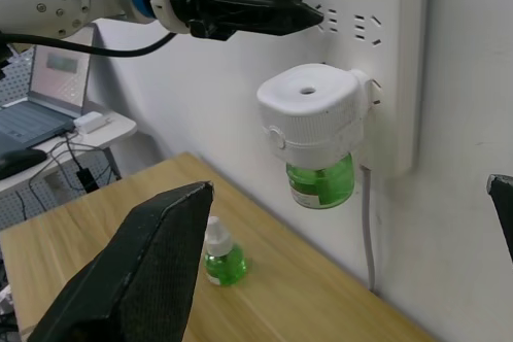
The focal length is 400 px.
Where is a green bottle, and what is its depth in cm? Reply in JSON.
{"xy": [323, 189], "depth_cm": 27.0}
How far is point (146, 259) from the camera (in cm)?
6.6
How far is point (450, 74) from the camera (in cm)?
26.6
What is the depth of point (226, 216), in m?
0.574
